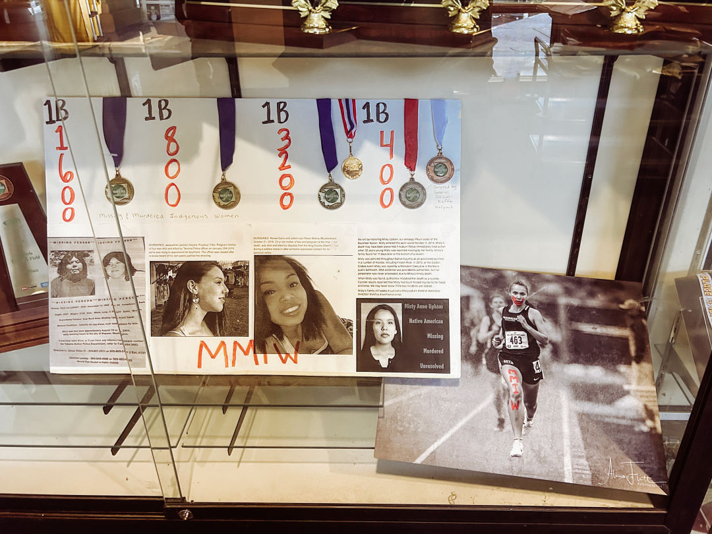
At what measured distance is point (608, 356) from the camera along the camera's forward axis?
98cm

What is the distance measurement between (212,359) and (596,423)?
72cm

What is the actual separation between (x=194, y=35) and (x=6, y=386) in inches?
30.1

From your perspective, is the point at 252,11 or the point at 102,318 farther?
the point at 102,318

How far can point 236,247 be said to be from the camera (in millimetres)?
905

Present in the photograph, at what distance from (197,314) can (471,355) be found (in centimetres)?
51

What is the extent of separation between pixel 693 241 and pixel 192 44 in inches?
36.8

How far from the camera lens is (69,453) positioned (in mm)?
989

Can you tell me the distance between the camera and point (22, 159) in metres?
0.90

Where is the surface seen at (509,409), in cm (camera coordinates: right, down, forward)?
(29, 27, 96)

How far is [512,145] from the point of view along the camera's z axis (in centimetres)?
92

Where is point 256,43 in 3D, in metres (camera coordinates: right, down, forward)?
(-0.16, -0.36, 0.82)

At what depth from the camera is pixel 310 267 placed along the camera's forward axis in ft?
2.99

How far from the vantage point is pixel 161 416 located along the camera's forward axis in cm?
89

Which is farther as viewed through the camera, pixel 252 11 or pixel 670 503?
pixel 670 503

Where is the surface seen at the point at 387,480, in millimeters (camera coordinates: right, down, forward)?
(59, 398, 960)

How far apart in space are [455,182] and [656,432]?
1.93 feet

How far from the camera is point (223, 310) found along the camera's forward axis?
0.92 meters

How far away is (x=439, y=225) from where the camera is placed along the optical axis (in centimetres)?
90

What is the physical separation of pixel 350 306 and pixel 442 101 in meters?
0.39
